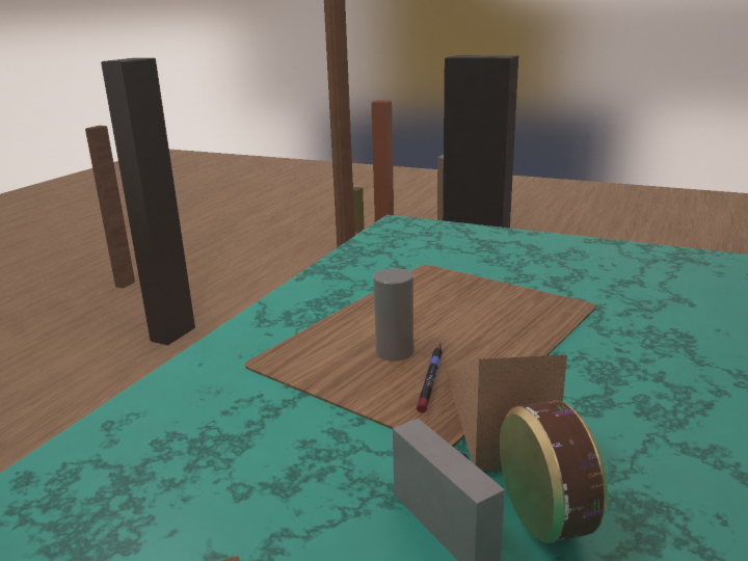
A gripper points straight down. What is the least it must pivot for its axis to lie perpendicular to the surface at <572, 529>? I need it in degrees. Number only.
73
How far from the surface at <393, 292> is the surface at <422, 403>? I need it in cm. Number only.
11.1
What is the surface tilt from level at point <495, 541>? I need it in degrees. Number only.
90
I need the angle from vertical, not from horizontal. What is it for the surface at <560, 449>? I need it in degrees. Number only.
56
